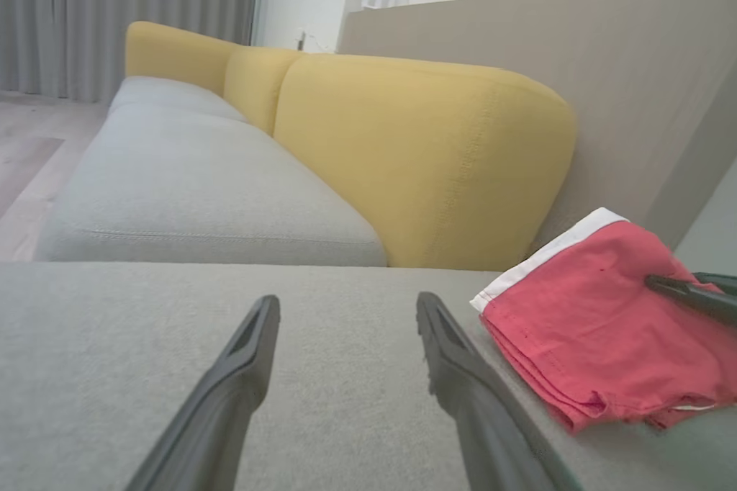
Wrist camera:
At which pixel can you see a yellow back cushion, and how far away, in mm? (424, 150), 667 mm
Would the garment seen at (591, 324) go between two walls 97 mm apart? no
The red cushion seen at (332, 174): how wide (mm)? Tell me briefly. There isn't a red cushion in this view.
